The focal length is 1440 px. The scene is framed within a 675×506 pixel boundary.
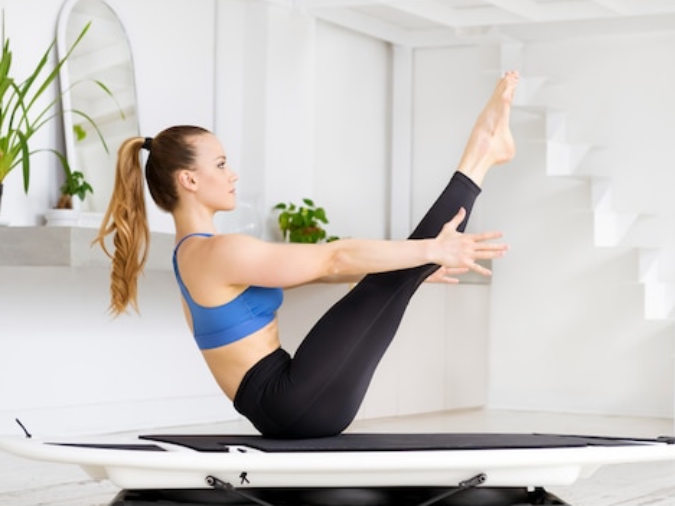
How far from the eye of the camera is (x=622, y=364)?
794cm

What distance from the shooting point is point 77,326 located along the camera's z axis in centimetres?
637

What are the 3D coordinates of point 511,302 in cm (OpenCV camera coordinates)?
(100, 28, 830)

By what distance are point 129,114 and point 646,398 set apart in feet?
10.8

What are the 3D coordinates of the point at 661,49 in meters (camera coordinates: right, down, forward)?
(1.77, -1.11, 7.88)

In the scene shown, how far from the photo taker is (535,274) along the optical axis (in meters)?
8.22

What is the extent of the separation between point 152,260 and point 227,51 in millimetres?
1659

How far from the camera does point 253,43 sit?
7.36 metres

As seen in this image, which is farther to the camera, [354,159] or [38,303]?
[354,159]

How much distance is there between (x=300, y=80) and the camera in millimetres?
7610

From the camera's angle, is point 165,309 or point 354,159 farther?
point 354,159

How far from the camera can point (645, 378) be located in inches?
310

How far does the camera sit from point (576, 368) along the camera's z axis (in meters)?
8.09

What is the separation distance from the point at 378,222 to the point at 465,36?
121 centimetres

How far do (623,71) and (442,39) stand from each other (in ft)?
3.55

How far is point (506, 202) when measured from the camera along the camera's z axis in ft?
27.3

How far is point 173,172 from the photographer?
3729mm

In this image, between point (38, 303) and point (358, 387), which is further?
point (38, 303)

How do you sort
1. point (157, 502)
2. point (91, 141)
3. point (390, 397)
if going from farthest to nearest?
1. point (390, 397)
2. point (91, 141)
3. point (157, 502)

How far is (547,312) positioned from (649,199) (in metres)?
0.86

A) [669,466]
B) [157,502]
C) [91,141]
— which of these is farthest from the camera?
[91,141]

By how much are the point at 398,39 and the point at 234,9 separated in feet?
4.57

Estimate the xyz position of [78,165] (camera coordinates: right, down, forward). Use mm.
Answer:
(-1115, -379, 6184)
